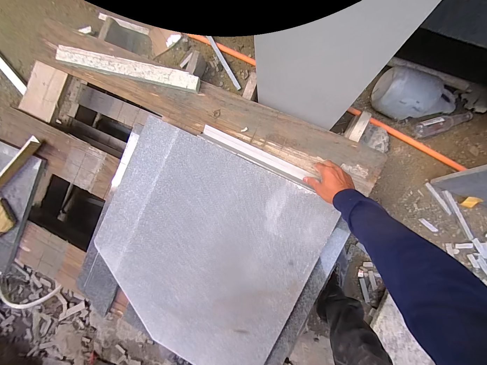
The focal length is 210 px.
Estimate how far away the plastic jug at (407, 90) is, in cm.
67.7
